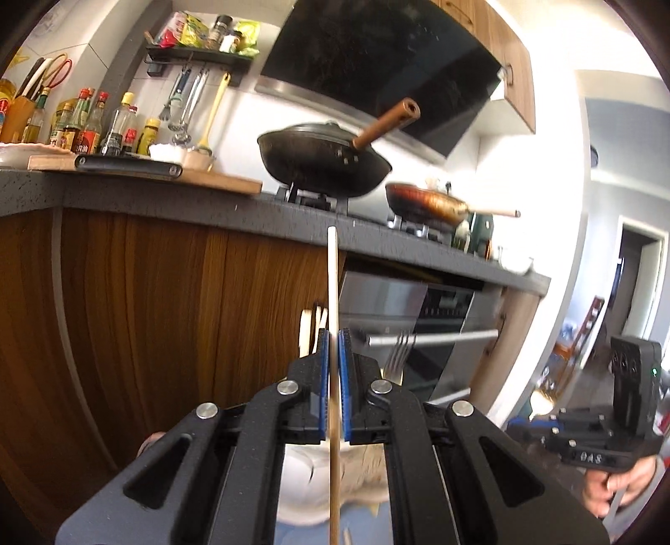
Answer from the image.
Which is closer to the camera if you compare the surface at column 291, row 148 and the surface at column 214, row 140? The surface at column 291, row 148
Which is closer to the camera if you compare the surface at column 407, row 140 and the surface at column 368, row 467? The surface at column 368, row 467
Which is closer to the camera if you compare the surface at column 233, row 279 and the surface at column 279, row 341? The surface at column 233, row 279
How far is the surface at column 167, row 148 from where the picture was taken? No need to be exact. Approximately 15 inches
Distance, the surface at column 167, row 148 to the surface at column 279, row 341? No need to be exact. Approximately 16 inches
Estimate how far the surface at column 407, row 140 lies from the surface at column 291, row 148 in the physical scene. No need to be exact. Approximately 27 inches
How far is the surface at column 214, row 140 from the surface at column 368, row 467? No need to be exact. Approximately 37 inches
